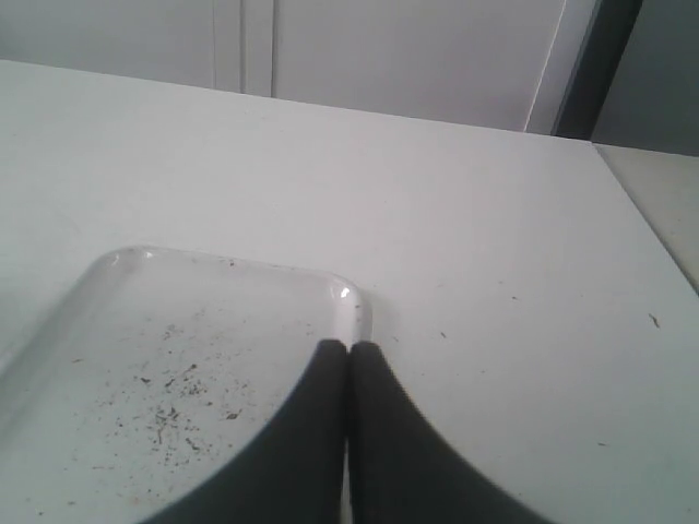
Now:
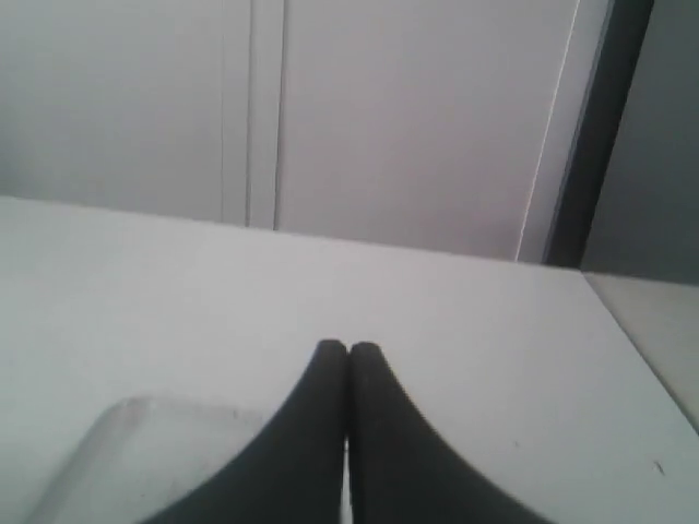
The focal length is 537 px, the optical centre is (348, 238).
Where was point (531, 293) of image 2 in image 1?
[539, 159]
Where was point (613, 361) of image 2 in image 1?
[617, 226]
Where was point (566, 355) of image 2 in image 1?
[570, 219]
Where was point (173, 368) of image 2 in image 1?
[167, 219]
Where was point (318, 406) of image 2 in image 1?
on the gripper
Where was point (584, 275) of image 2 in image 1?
[596, 147]
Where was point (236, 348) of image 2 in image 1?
[232, 203]
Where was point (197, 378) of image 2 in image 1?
[192, 229]
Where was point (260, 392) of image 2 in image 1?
[257, 245]
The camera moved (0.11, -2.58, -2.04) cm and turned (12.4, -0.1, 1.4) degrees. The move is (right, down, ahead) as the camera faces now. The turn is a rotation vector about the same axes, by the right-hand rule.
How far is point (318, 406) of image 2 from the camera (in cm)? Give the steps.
Match in image 1: it moves with the camera, so can't triangulate
Estimated depth ≈ 8.7 cm
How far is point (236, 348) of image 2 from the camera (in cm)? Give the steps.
Match in image 1: (232, 203)
Lens distortion: small
With the camera's turn undone = (232, 203) rotated by (-12.4, 0.1, -1.4) degrees = (232, 323)
Parallax in y = 323 - 348 = -25 px
Pixels from centre = 323 - 238 = 85 px
Depth = (focal length · move down - pixels from centre · move ahead) / parallax = (537 · (-2.58) - 85 · (-2.04)) / (-25) = (-1385.46 - (-173.4)) / (-25) = -1212.06 / (-25) = 48.5 cm
